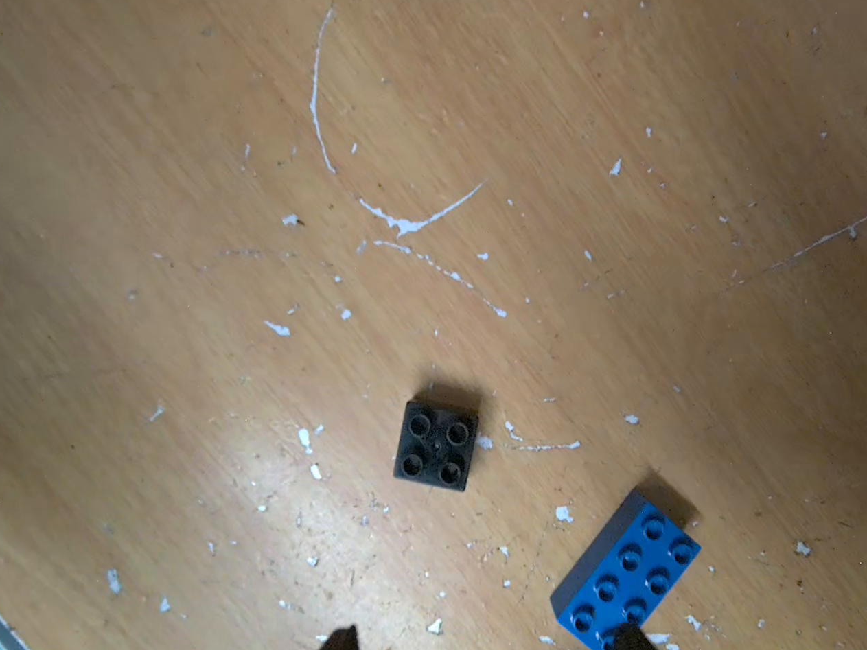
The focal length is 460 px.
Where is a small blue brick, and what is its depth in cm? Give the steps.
Location: (640, 554)
Endpoints: (575, 636), (668, 519)
Size in the image = sqrt((668 - 575)^2 + (636 - 519)^2) = 149 px
Actual size ≈ 6.2 cm
Depth = focal length * actual size / size in the image = 460 * 6.2 / 149 = 19.1 cm
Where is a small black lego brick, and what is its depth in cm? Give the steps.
Location: (439, 431)
Endpoints: (427, 484), (443, 408)
Size in the image = sqrt((443 - 427)^2 + (484 - 408)^2) = 78 px
Actual size ≈ 3.1 cm
Depth = focal length * actual size / size in the image = 460 * 3.1 / 78 = 18.3 cm
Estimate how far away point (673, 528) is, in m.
0.200
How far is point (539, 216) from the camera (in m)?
0.207
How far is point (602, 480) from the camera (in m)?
0.217
